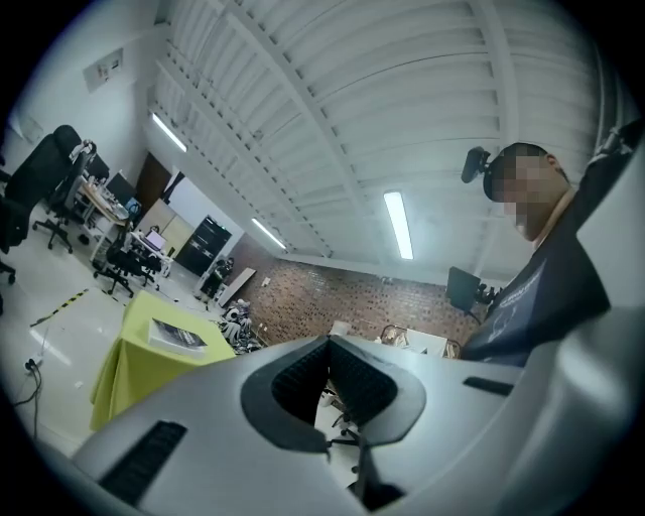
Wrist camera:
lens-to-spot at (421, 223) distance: 201 centimetres
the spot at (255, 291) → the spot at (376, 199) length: 462 centimetres
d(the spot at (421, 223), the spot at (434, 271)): 107 centimetres
